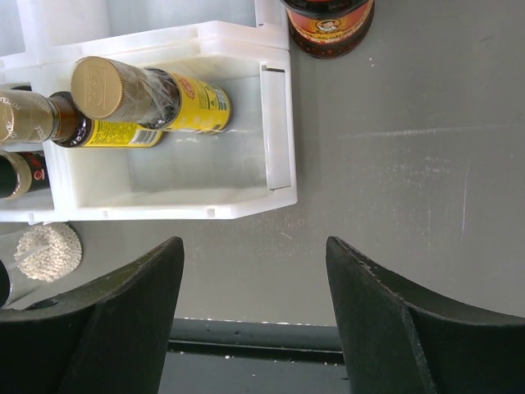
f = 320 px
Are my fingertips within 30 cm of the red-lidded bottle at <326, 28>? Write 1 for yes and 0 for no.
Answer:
1
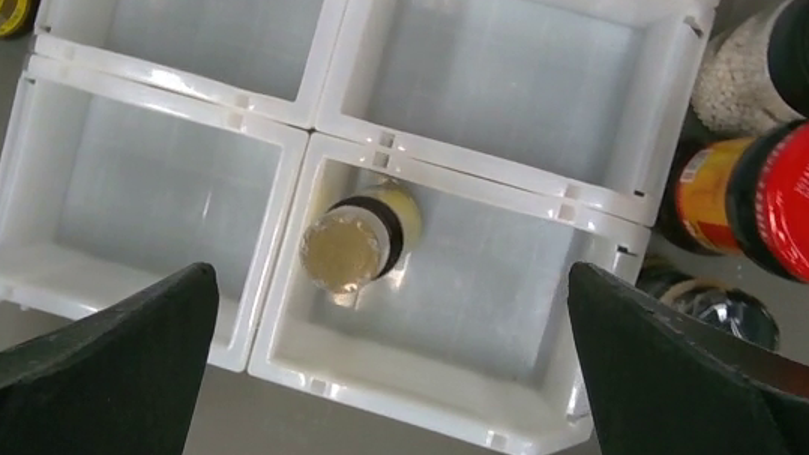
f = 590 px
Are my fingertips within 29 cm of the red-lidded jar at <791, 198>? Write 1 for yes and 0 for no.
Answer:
1
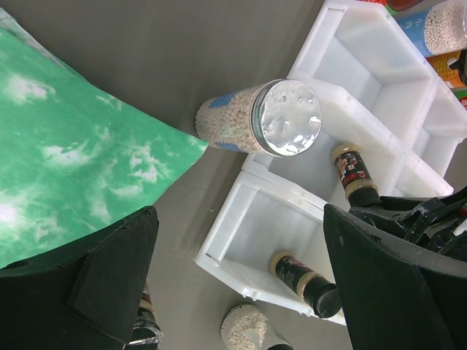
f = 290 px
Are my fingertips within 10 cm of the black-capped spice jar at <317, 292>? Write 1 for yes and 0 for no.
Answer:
0
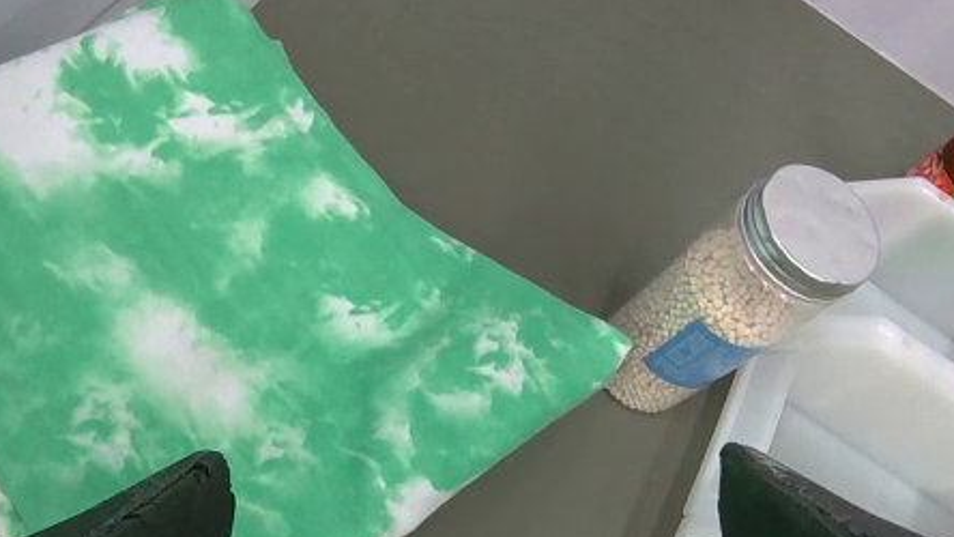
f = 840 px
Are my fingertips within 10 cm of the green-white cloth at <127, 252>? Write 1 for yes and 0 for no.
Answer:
0
